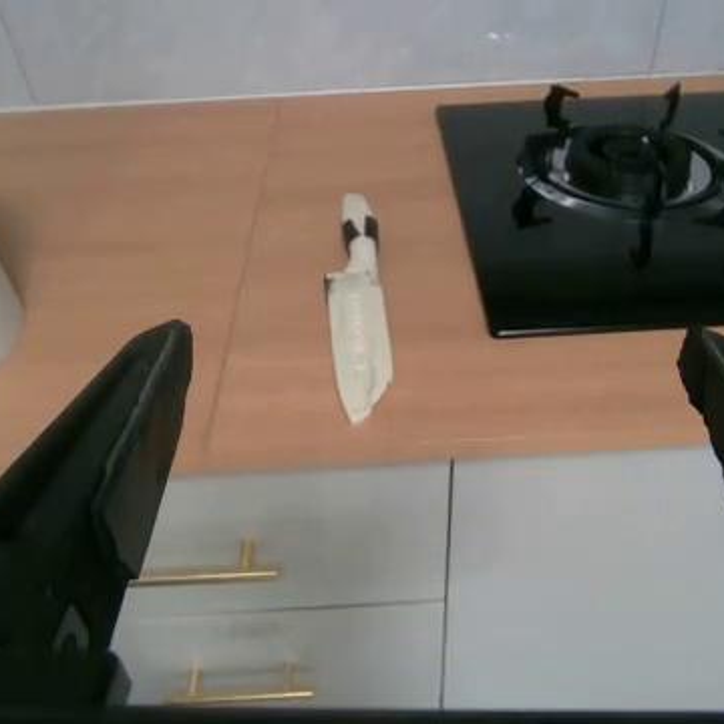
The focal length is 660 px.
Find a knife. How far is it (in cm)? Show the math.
Pixel: (352, 290)
Endpoints: (328, 311), (382, 305)
Span in pixels = sqrt((382 - 328)**2 + (311 - 305)**2) = 54 px
Real span ~ 4.1 cm
Distance from the camera = focal length * real span / span in pixels = 660 * 4.1 / 54 = 50.1 cm
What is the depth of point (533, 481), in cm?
47.7
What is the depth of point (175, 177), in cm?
68.3
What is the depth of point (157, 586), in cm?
54.6
